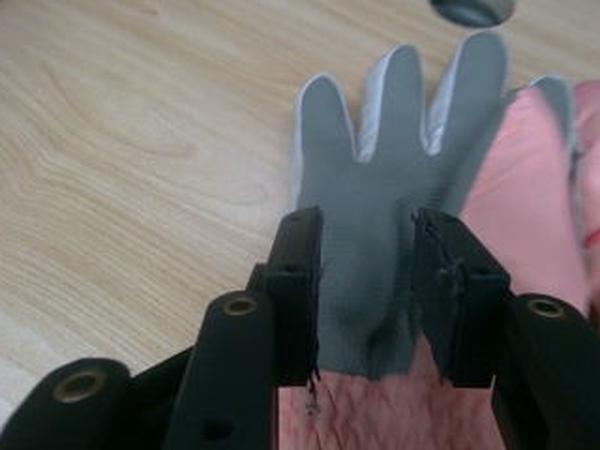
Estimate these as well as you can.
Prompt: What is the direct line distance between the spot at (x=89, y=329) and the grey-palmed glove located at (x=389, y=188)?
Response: 12.2 centimetres

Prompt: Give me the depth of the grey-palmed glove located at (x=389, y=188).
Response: 13.1 centimetres

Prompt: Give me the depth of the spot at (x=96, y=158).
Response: 18.9 centimetres

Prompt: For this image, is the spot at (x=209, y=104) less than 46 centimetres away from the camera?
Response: yes

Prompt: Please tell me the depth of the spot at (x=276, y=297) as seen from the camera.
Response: 7.6 centimetres

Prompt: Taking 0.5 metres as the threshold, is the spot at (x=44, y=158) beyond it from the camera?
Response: no

